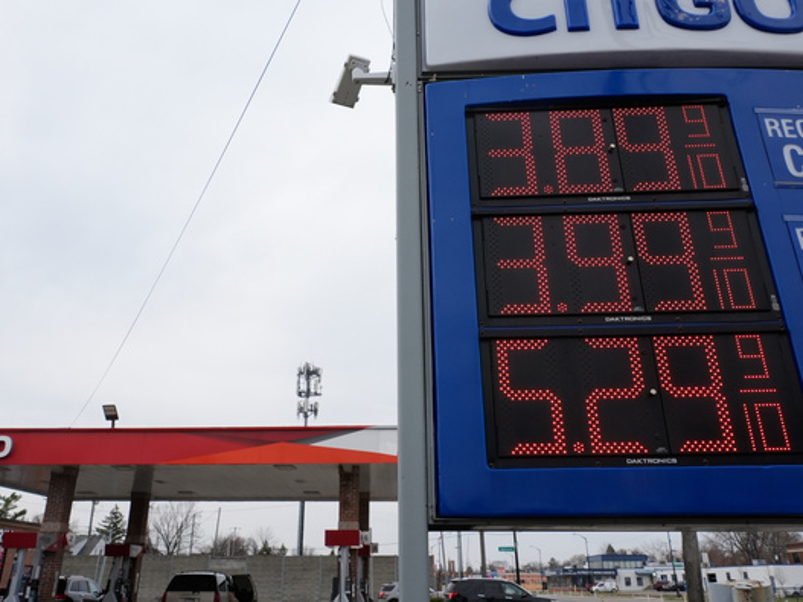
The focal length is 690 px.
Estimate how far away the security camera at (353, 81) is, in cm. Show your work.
Opposite edges: (360, 57), (342, 106)
Actual span ≈ 25.0 cm
Span in the image = √((360 − 342)² + (106 − 57)²) = 52 px
Depth = focal length × actual span / span in the image = 690 × 25.0 / 52 = 331.7 cm
